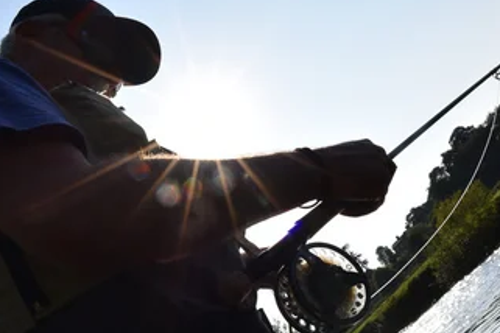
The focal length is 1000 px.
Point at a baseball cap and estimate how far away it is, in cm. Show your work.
Location: (102, 36)
Endpoints: (33, 0), (159, 66)
Size in the image = √((159 - 33)² + (66 - 0)²) = 142 px
Real size ≈ 25.0 cm
Depth = focal length × real size / size in the image = 1000 × 25.0 / 142 = 176.1 cm
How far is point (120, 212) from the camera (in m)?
1.271
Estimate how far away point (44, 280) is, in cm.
130.1
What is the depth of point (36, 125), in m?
1.257
